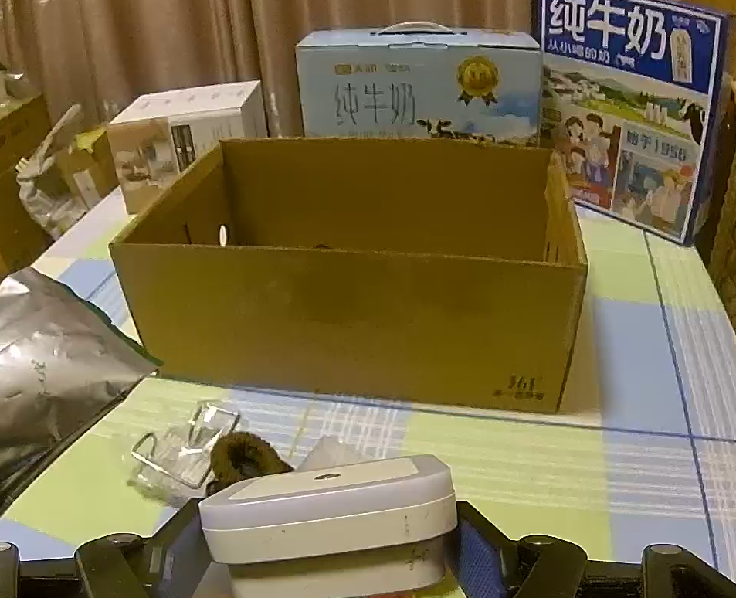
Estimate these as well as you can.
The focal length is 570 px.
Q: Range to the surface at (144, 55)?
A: About 1.597 m.
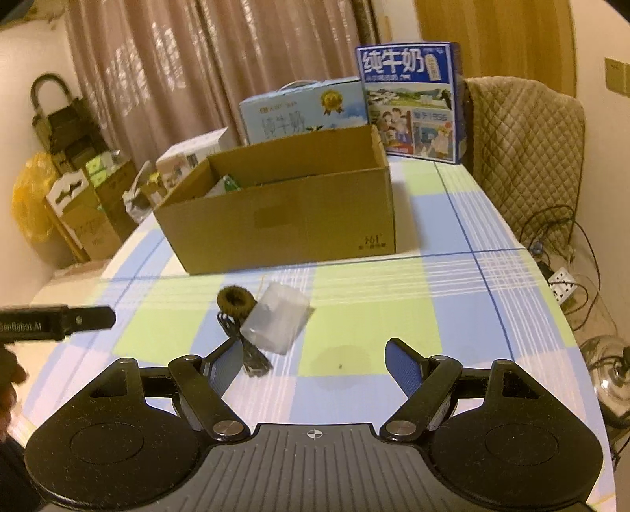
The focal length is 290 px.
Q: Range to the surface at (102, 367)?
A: About 0.339 m.
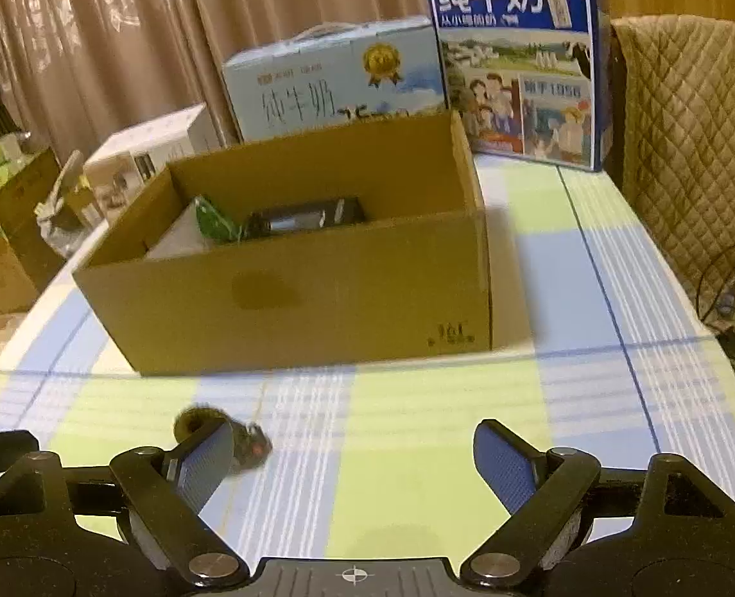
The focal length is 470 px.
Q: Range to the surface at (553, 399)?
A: About 0.331 m.
